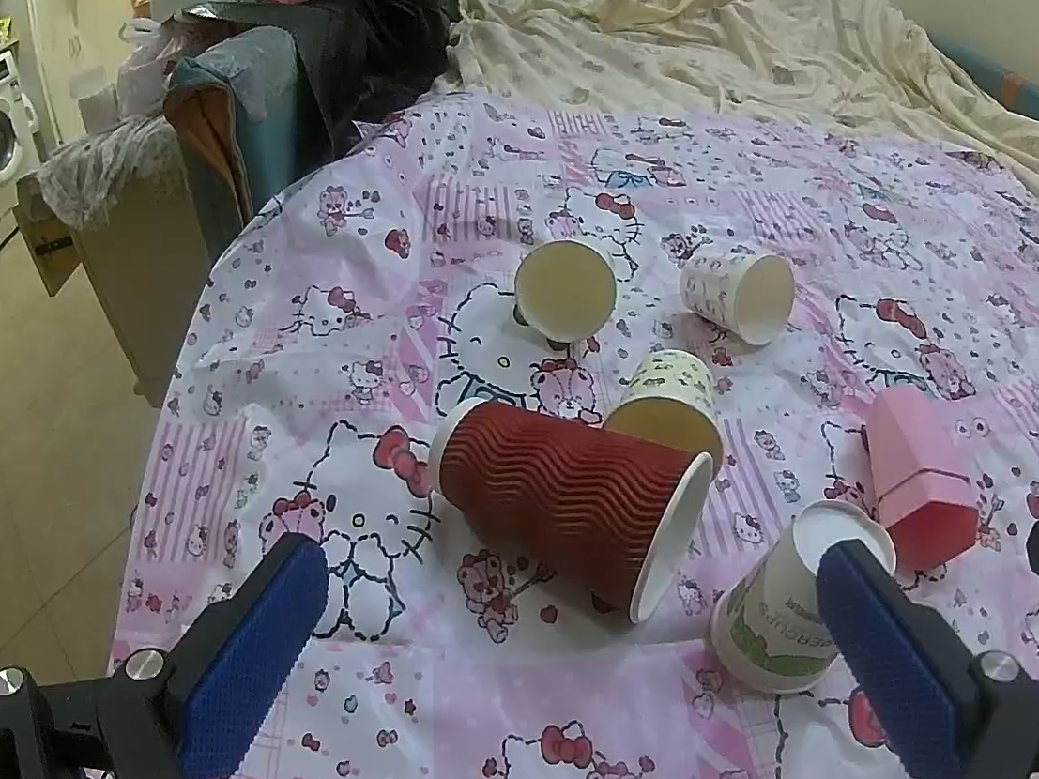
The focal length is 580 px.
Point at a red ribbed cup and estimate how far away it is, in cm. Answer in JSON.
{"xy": [605, 509], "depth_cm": 24.1}
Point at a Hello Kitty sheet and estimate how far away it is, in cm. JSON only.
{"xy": [481, 762], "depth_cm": 20.9}
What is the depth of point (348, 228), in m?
0.45
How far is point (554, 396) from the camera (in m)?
0.38
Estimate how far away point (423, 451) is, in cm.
33.6
